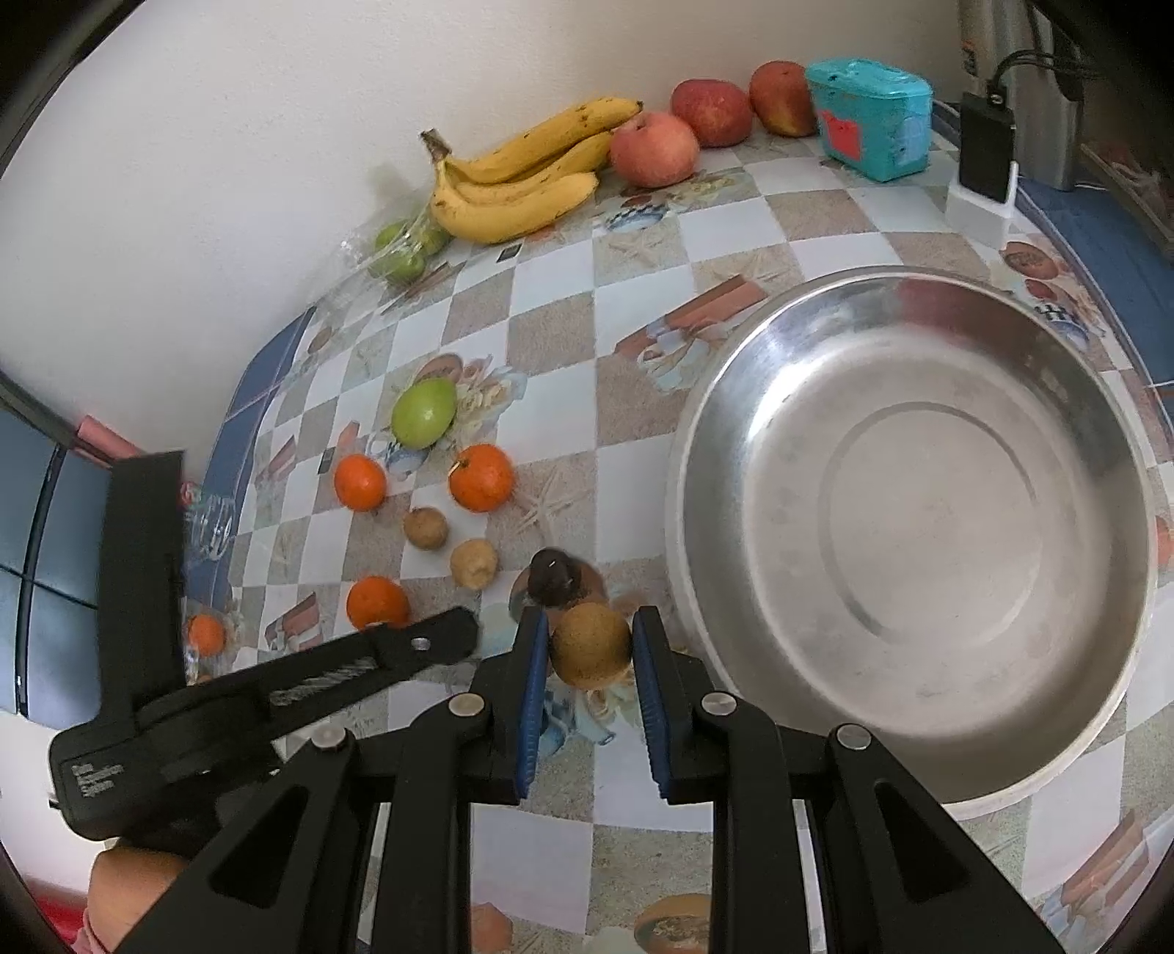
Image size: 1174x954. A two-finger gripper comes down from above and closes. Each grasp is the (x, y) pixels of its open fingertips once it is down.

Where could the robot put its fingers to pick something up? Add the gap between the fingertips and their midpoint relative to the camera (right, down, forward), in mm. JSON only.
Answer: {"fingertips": [[463, 529], [521, 442]], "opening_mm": 59, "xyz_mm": [-51, -10, 247]}

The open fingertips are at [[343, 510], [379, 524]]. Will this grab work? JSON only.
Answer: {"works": false, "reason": "slips"}

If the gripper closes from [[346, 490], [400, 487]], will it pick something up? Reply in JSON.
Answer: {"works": true}

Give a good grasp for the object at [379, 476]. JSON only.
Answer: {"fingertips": [[354, 526], [389, 452]]}

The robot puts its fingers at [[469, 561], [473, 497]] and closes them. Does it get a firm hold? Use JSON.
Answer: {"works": false, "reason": "misses"}

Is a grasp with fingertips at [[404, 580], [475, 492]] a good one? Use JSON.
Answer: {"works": false, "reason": "blocked"}

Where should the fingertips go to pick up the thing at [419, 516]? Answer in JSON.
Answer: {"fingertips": [[430, 576], [440, 492]]}

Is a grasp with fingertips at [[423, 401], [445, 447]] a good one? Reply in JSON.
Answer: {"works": true}

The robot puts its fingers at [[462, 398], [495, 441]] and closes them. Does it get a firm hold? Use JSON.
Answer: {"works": false, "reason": "finger_hits_object"}

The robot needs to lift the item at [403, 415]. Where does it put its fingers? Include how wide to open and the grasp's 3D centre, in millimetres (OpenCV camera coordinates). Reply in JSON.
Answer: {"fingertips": [[395, 460], [478, 377]], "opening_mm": 82, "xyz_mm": [-101, -57, 289]}

